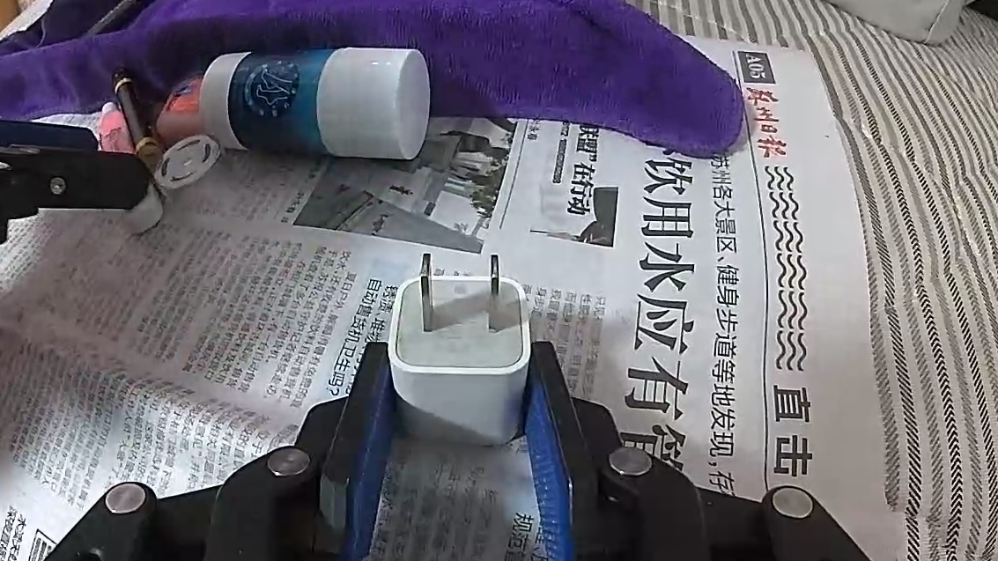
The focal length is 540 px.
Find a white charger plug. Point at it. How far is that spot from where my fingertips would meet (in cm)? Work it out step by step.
Where the fingertips would meet: at (464, 371), depth ≈ 12.9 cm
White charger plug: at (460, 335), depth ≈ 10.2 cm
Ahead = object depth − fingertip depth = 10.2 − 12.9 = -2.7 cm
Right of the fingertips ≈ -0.1 cm
Down from the fingertips ≈ -1.5 cm
Straight-line distance = √(ahead² + right² + down²) = √((-2.7)² + (-0.1)² + (-1.5)²) = 3.1 cm
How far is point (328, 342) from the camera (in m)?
0.134
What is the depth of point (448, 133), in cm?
18.3
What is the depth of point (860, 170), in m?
0.154
